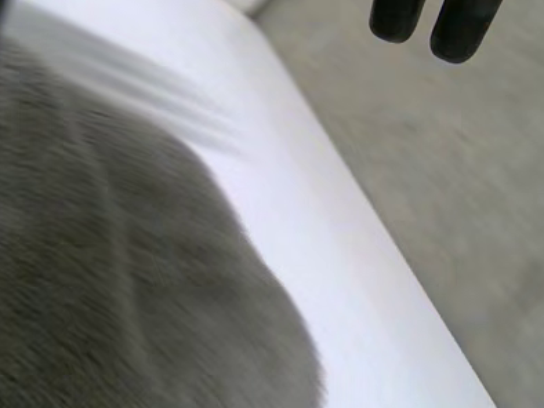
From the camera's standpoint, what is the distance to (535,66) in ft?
2.087

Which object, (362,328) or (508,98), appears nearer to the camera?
(362,328)

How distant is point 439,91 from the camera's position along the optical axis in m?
0.700

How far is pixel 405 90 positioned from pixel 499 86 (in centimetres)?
11.8

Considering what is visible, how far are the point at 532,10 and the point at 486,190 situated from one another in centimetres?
22.3

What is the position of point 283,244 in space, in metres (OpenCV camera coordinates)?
(0.009, 0.035, 0.475)

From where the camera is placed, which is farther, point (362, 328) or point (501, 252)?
point (501, 252)

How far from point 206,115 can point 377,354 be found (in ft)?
0.888

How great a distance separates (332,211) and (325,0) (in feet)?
1.311

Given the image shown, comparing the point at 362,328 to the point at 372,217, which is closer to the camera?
the point at 362,328

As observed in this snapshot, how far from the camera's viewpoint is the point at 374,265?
0.599 meters

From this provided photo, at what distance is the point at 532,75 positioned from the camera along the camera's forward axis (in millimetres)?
637

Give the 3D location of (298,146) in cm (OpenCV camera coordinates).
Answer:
(3.2, -7.0, 66.3)

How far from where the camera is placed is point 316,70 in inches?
32.36

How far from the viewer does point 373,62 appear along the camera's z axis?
30.17 inches

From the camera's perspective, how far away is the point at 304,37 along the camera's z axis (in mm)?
849

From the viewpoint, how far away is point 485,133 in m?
0.658
